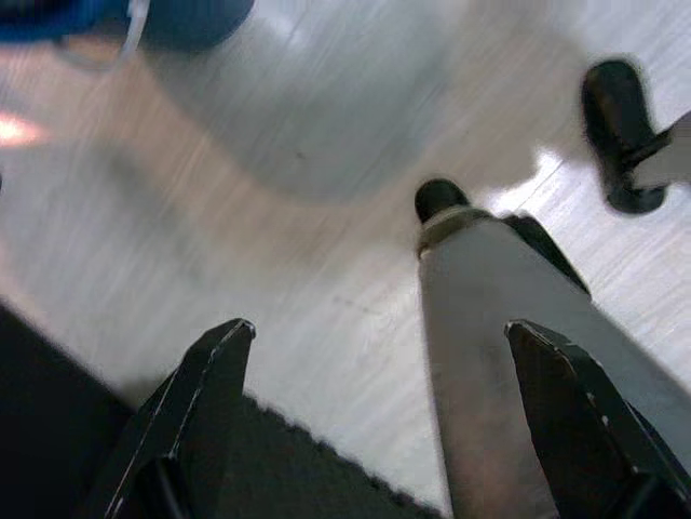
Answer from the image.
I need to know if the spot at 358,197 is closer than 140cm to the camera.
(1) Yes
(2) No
1
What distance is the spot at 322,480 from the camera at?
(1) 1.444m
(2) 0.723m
2
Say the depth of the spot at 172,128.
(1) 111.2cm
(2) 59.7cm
2
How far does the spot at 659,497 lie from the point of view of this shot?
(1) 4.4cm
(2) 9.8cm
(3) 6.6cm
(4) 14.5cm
3
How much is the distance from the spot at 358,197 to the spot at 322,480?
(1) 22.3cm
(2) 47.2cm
2
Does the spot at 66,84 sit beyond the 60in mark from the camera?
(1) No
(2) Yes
1
